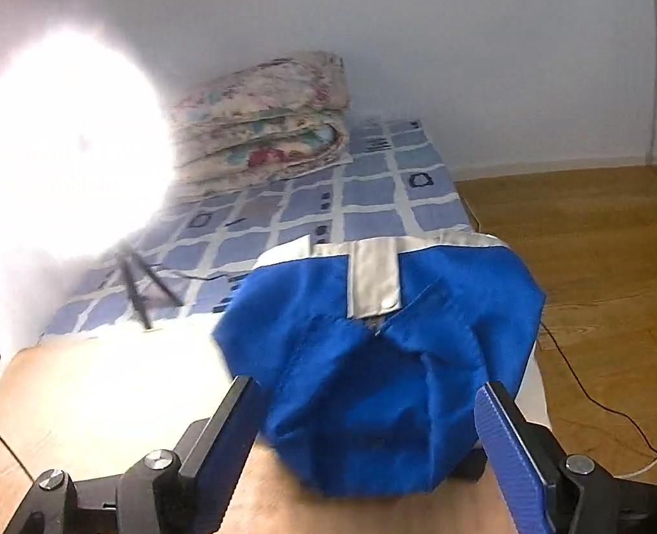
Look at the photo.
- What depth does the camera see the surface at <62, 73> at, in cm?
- I'd estimate 50.1 cm.
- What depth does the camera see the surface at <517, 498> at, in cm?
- I'd estimate 7.3 cm.
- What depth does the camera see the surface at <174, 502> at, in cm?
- I'd estimate 7.0 cm.
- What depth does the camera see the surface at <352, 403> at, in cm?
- I'd estimate 33.6 cm.
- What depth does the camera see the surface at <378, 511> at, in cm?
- I'd estimate 32.0 cm.
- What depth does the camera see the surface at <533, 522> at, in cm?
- I'd estimate 6.3 cm.
